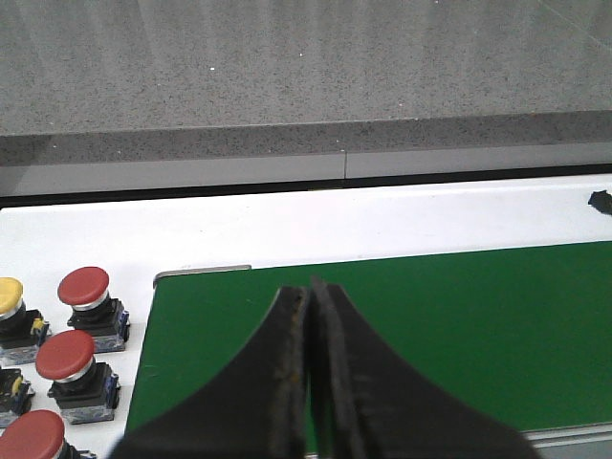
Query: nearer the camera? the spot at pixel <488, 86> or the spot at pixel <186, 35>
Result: The spot at pixel <488, 86>.
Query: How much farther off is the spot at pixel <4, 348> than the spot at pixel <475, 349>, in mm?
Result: 57 mm.
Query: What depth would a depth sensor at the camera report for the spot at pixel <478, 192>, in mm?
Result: 562 mm.
